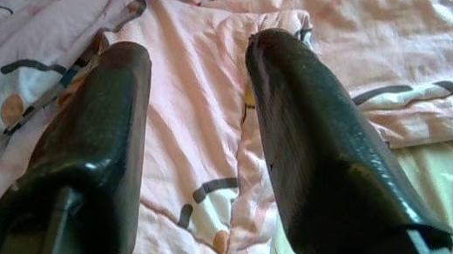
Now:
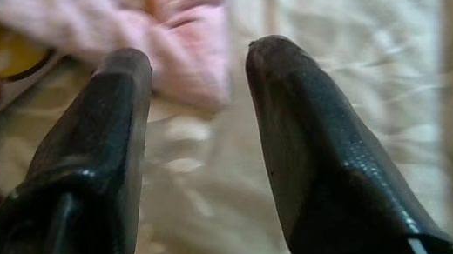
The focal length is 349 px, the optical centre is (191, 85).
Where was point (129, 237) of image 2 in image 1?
on the gripper
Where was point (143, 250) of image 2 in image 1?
out of view
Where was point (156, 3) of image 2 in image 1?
[223, 243]
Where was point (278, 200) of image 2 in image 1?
on the gripper
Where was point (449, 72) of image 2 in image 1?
out of view
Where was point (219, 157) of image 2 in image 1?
out of view
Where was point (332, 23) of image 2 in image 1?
out of view
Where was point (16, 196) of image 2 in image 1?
on the gripper
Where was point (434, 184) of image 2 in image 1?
out of view
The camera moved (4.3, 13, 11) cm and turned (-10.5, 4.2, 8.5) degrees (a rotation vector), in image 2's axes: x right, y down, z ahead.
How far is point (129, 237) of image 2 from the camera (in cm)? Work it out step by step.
Match in image 1: it moves with the camera, so can't triangulate
Depth by eye ≈ 7.2 cm
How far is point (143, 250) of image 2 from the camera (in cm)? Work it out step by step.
Match in image 1: out of view, so can't triangulate
Depth by eye ≈ 21.3 cm
